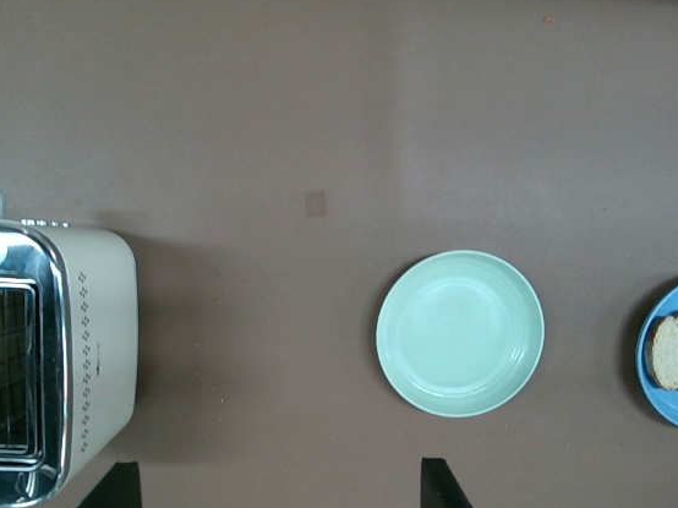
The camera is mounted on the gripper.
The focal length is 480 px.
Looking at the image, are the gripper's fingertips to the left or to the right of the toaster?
right
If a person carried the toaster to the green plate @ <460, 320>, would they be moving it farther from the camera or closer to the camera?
farther
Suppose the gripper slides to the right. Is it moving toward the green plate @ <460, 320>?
Yes.
